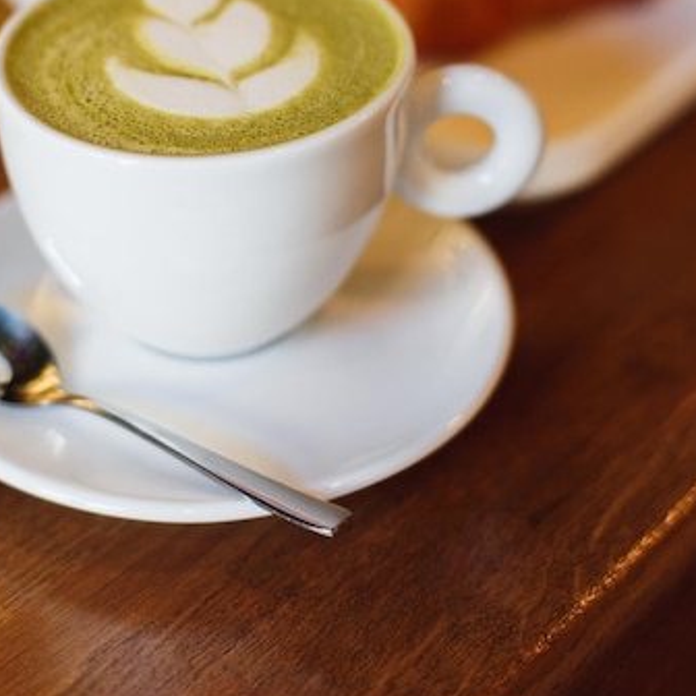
3D dist the white ceramic cup at column 251, row 206 to the metal spoon at column 36, row 380: 7.1cm
the white saucer at column 243, row 402 observed depth: 54.3cm
sensor-to-white ceramic cup at column 251, row 206 distance: 51.6cm
